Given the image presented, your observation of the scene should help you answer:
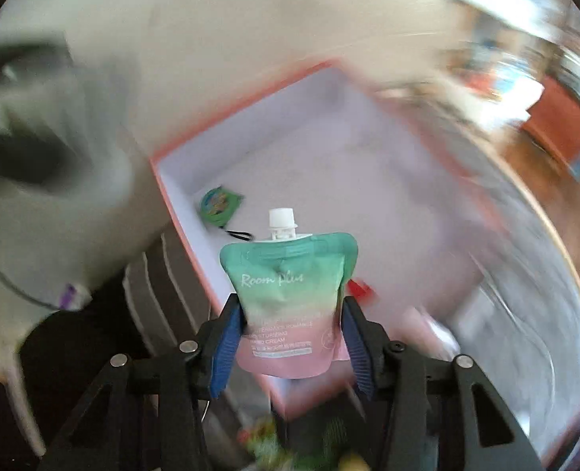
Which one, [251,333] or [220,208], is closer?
[251,333]

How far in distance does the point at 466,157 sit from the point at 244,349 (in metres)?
0.504

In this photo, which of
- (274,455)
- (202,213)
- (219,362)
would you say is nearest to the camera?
(219,362)

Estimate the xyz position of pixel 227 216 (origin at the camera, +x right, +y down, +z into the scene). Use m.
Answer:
(-0.090, -0.027, 0.347)

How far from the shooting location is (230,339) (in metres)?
0.091

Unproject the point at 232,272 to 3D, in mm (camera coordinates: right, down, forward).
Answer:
(-26, 16, 107)

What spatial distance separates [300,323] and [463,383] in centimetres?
7.6

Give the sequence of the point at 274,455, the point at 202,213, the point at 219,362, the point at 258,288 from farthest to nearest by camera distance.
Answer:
the point at 202,213 → the point at 274,455 → the point at 258,288 → the point at 219,362

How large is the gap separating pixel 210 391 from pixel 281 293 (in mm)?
54

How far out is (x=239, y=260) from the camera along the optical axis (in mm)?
107

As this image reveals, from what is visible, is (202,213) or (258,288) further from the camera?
(202,213)

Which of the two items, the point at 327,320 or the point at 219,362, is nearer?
the point at 219,362

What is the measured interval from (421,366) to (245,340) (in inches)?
3.21

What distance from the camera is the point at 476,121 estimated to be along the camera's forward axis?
1.503 ft

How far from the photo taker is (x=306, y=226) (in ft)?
1.091

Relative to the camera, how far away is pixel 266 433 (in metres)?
0.257

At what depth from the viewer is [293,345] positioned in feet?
0.366

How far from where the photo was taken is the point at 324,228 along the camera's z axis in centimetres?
32.9

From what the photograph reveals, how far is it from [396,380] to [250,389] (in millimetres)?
304

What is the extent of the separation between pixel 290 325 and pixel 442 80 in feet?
2.382

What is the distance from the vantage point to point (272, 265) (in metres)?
0.105

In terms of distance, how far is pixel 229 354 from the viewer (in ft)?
0.287

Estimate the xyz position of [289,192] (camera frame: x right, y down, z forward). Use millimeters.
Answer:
(-1, -62, 355)
